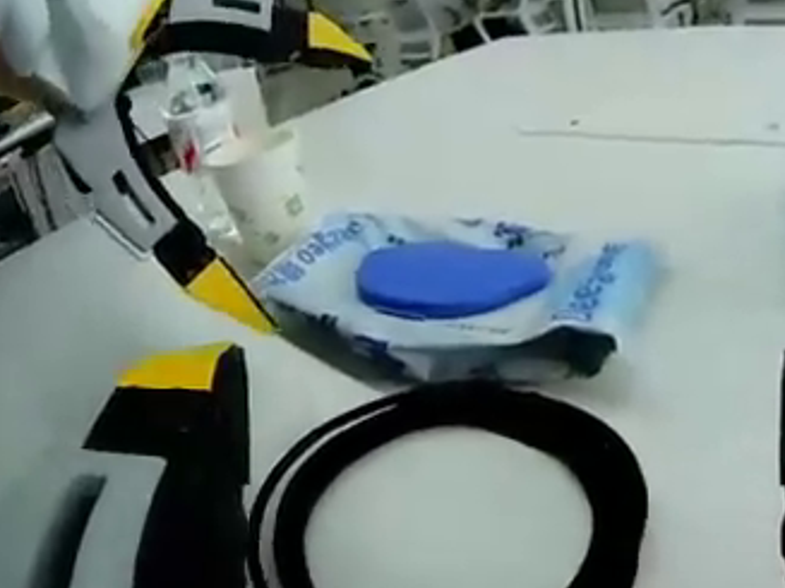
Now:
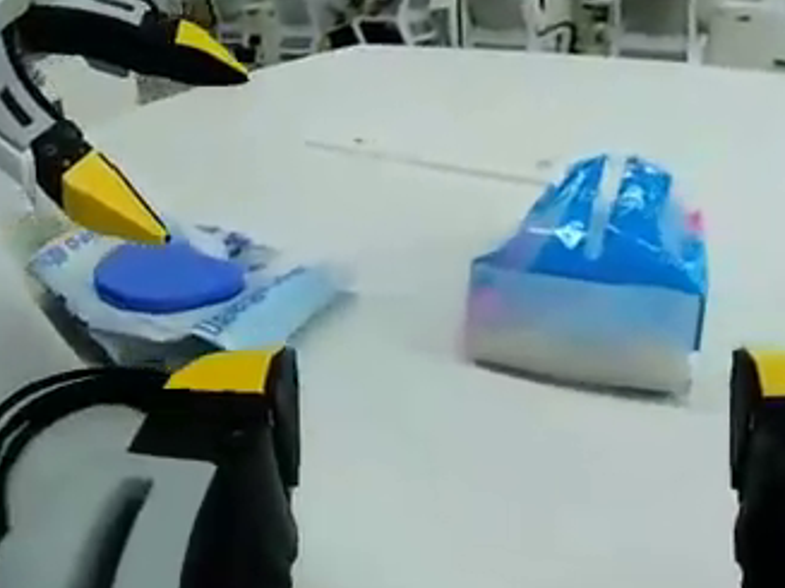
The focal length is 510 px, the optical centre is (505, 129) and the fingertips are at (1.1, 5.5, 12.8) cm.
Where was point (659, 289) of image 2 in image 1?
out of view
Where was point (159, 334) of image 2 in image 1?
[501, 337]
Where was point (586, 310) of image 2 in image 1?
out of view
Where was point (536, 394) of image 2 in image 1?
out of view
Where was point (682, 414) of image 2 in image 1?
out of view
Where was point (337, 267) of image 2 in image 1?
[653, 241]
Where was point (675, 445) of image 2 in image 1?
out of view
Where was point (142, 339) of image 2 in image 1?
[475, 347]
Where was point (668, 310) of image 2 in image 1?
out of view
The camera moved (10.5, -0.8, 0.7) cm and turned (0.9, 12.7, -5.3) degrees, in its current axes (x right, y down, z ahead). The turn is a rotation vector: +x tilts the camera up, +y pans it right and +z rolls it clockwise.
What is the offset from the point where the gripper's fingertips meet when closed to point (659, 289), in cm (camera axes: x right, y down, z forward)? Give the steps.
In image 1: out of view, so can't triangulate
Estimated depth ≈ 18.0 cm
Right of the camera ≈ 5.8 cm
Down from the camera ≈ 6.1 cm
Offset = (right, down, depth) - fingertips = (5.8, 6.1, 18.0) - (1.1, 5.5, 12.8) = (4.7, 0.6, 5.2) cm
Would closing now pinch that exact spot? no
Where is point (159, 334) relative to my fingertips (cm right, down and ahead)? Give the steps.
In image 1: (501, 337)
Lens distortion: too large to triangulate
Estimated depth ≈ 17.9 cm
Right of the camera ≈ -15.8 cm
Down from the camera ≈ 9.4 cm
Offset = (right, down, depth) - fingertips = (-15.8, 9.4, 17.9) - (1.1, 5.5, 12.8) = (-16.9, 3.9, 5.1) cm
Would closing now pinch that exact spot? no
